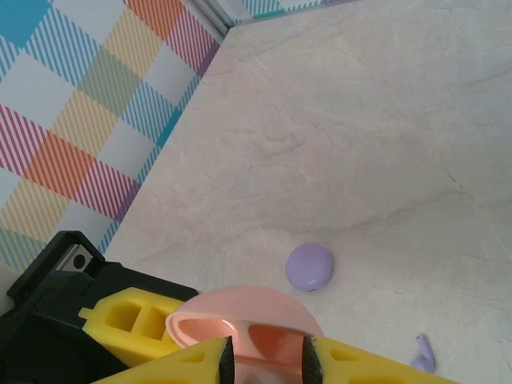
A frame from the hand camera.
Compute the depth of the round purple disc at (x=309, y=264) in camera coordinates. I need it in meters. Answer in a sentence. The round purple disc at (x=309, y=264) lies at roughly 0.354 m from the camera.
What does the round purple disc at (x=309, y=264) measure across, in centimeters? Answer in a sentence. A gripper closing on the round purple disc at (x=309, y=264) needs an opening of about 4.7 cm.
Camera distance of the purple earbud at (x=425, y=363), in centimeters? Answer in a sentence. From the viewpoint of this photo, the purple earbud at (x=425, y=363) is 27.1 cm away.
